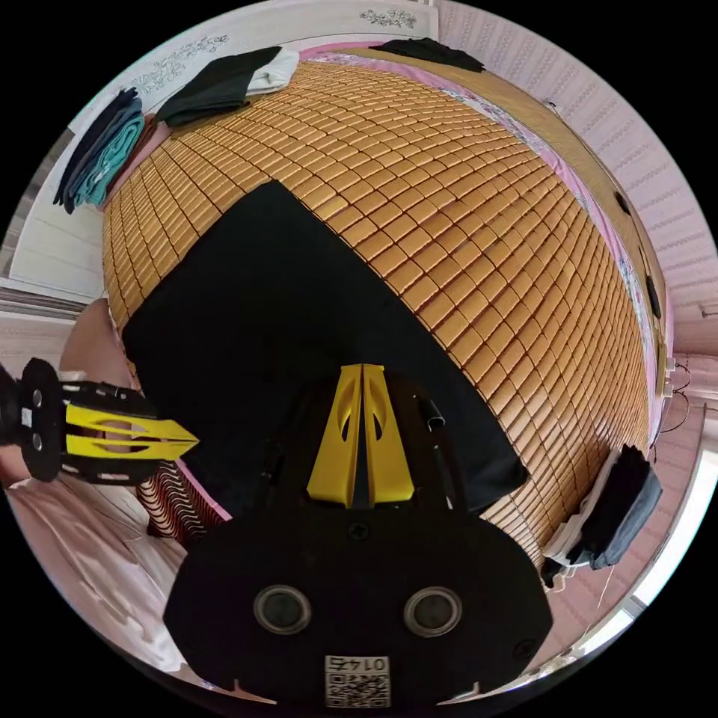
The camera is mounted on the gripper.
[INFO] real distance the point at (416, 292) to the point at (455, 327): 5.0 centimetres
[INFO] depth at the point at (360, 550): 4.0 centimetres
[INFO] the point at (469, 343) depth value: 18.9 centimetres
